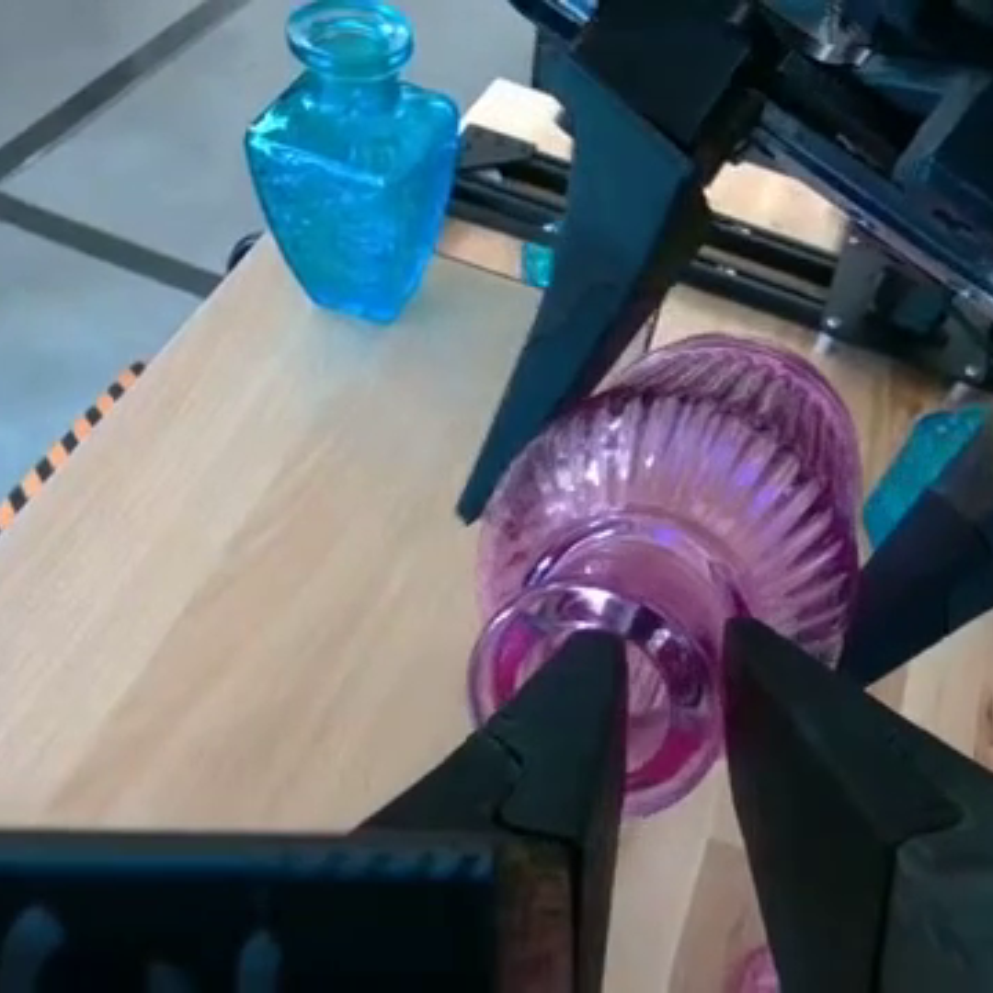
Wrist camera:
Gripper needs to face the blue vase at (351,142). What's the shift across and up/down, in inches? Reply in plain English.
Answer:
Relative to where the gripper currently aims, the blue vase at (351,142) lies 4.3 inches left and 2.7 inches up.
For the TCP to reach the pink vase at (668,519), what translation is needed in the TCP frame, in inches? Reply in plain English.
Answer:
Measured from the fingertips in the gripper frame, the pink vase at (668,519) lies 0.1 inches left, 0.5 inches up and 0.7 inches forward.
Quick check: fingertips to the blue vase at (351,142), along the approach axis, how far, in inches? Reply in plain English.
Answer:
Ignoring sideways offset, the blue vase at (351,142) is ahead of the fingertips along the gripper's axis by 10.9 inches.
